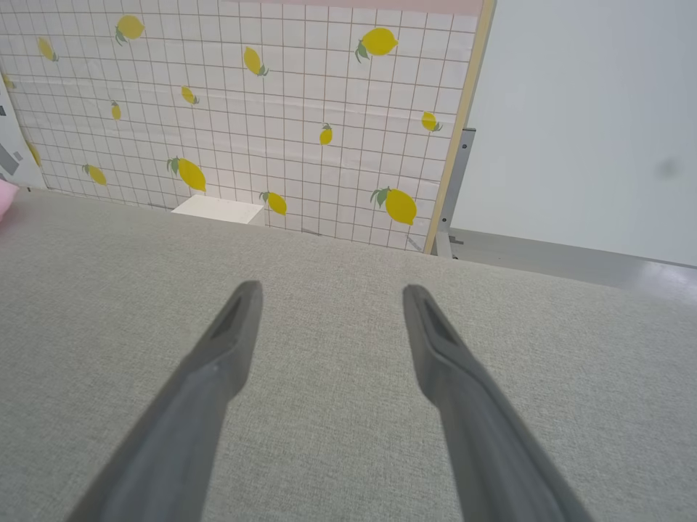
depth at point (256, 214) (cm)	94.8
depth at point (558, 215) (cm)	101.4
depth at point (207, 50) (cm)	78.8
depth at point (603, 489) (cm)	22.1
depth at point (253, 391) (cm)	24.7
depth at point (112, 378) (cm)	24.2
